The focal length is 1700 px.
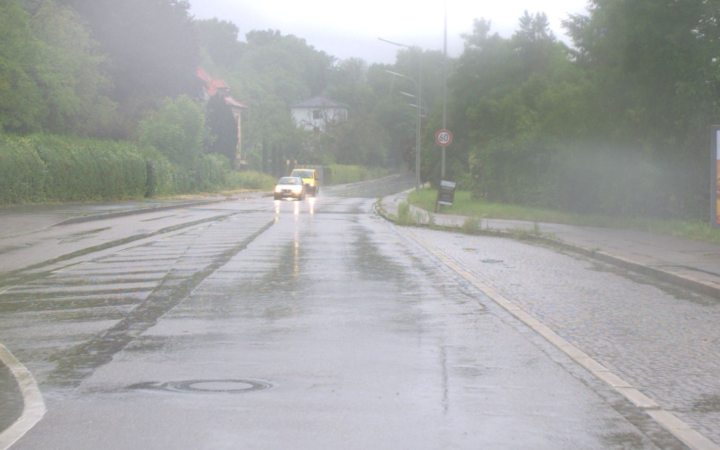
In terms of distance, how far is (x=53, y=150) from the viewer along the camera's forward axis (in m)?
63.5

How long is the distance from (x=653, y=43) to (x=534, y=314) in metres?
30.9

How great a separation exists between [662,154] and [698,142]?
976 centimetres

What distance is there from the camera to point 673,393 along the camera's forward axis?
12445 mm

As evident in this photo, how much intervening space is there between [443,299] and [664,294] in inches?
1564

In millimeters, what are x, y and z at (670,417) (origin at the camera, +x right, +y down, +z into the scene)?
(1990, 1225, 10925)

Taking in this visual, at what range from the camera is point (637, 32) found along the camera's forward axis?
1793 inches

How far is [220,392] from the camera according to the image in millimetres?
11762

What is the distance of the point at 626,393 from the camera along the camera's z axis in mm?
12485

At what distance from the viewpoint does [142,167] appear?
75829 millimetres

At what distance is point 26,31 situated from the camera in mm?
68924

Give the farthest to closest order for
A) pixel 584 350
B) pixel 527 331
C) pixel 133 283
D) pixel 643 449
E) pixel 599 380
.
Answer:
pixel 133 283
pixel 527 331
pixel 584 350
pixel 599 380
pixel 643 449

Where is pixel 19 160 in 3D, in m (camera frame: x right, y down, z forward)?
(-10.73, -2.02, 53.34)

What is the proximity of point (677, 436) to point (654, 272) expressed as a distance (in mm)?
18547

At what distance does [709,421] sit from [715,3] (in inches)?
1349

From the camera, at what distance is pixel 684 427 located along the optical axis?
10611mm

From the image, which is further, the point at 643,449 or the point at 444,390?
the point at 444,390

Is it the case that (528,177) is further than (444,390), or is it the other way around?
(528,177)

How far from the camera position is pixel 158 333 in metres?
16.0

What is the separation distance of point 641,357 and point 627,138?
4389 centimetres

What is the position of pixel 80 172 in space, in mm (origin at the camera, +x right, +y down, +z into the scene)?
(-10919, -2020, 66152)

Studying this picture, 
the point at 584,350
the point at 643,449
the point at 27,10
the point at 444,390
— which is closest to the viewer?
the point at 643,449

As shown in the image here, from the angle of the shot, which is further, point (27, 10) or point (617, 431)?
point (27, 10)
